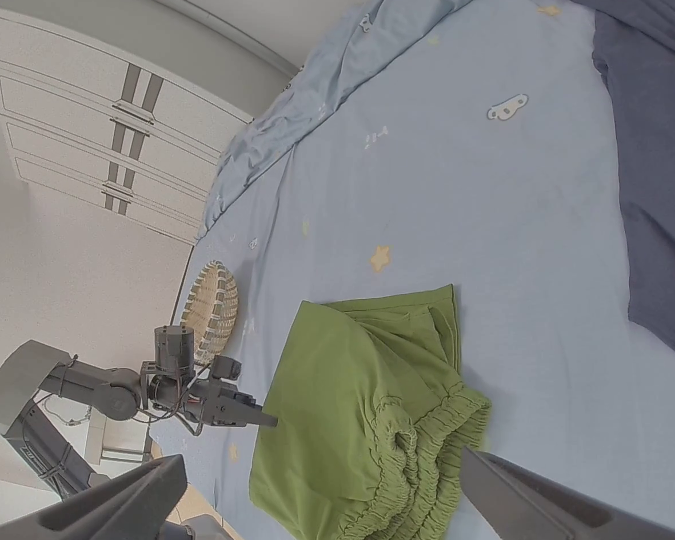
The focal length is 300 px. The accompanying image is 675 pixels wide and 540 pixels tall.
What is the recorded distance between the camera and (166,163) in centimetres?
162.2

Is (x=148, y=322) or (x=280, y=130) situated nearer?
(x=280, y=130)

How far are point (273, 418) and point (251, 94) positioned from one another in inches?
60.79

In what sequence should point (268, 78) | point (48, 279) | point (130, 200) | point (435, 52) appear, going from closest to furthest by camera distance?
1. point (435, 52)
2. point (268, 78)
3. point (130, 200)
4. point (48, 279)

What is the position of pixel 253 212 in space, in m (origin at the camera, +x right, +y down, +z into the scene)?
(-0.240, -0.170, 0.837)

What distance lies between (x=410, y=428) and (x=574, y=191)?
0.780 ft

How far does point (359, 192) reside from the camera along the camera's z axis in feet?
1.507

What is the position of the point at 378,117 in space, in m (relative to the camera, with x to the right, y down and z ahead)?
(0.075, -0.273, 0.508)

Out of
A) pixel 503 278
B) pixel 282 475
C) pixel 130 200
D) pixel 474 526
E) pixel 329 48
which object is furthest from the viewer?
pixel 130 200

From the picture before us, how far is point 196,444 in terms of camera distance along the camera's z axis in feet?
1.917

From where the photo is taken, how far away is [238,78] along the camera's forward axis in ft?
4.427

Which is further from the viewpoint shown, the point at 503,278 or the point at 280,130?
the point at 280,130

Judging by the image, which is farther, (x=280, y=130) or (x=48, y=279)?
(x=48, y=279)

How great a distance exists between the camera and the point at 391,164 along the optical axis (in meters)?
0.427

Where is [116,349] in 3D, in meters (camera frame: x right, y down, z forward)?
(-2.439, 0.811, 2.674)

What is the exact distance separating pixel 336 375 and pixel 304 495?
0.417ft

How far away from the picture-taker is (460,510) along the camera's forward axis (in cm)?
17.8

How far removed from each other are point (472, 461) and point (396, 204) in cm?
34.2

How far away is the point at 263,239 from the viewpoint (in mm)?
684

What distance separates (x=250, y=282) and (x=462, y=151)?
0.499 m

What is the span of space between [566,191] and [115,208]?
274.8cm

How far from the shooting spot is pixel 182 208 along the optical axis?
2045mm

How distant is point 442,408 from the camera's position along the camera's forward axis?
0.667ft
